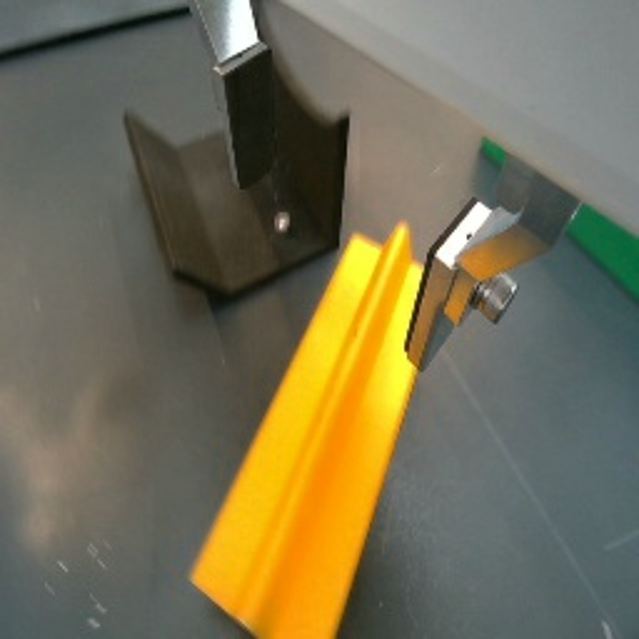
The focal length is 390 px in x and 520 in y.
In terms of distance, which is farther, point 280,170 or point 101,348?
point 280,170

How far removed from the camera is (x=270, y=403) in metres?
0.210

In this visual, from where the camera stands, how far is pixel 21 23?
13.96 inches

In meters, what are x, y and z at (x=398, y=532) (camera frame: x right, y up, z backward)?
(0.040, -0.075, -0.181)

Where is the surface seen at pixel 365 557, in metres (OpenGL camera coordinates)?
(0.024, -0.081, -0.176)

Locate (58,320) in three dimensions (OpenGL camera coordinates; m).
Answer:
(-0.152, -0.001, -0.231)

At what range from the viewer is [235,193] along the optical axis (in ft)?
0.892

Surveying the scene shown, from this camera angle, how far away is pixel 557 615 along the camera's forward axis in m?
0.167

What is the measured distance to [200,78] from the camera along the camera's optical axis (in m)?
0.348

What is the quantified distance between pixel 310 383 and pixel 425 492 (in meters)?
0.071

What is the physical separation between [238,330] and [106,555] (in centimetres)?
10.6

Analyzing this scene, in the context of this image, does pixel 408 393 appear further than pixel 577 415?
No

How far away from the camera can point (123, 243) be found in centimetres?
25.9

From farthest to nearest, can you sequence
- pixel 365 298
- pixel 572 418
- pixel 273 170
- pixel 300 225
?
pixel 273 170 → pixel 300 225 → pixel 572 418 → pixel 365 298

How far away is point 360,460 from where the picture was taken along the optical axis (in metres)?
0.160

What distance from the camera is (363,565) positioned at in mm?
175

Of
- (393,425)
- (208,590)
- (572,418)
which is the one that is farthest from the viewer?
(572,418)

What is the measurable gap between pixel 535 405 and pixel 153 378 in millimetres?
211

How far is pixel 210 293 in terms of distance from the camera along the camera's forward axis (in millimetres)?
242

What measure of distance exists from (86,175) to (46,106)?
3.42 inches

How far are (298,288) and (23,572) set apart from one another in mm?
171

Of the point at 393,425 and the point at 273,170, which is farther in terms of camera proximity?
the point at 273,170

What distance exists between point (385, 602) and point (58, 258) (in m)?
0.247
